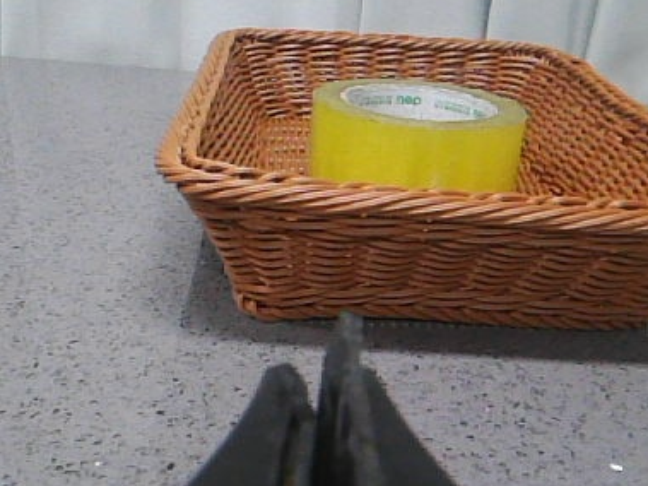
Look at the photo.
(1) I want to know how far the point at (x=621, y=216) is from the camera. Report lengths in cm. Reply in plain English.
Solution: The point at (x=621, y=216) lies at roughly 29.1 cm from the camera.
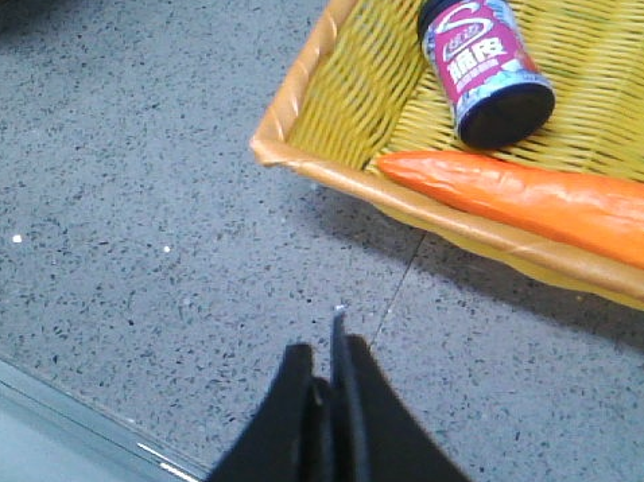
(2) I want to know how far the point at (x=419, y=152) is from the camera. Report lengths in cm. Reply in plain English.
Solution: The point at (x=419, y=152) lies at roughly 31.2 cm from the camera.
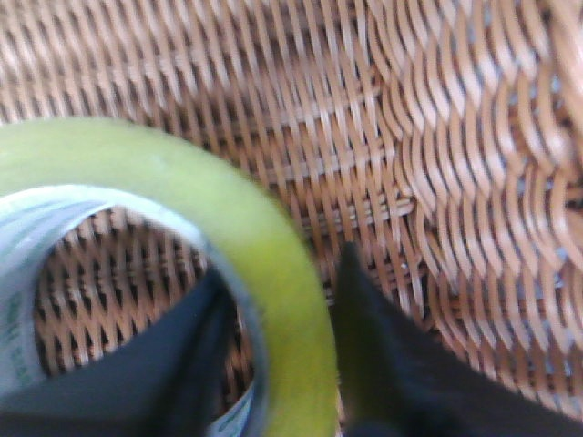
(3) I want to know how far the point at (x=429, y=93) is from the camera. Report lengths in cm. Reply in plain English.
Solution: The point at (x=429, y=93) lies at roughly 12.9 cm from the camera.
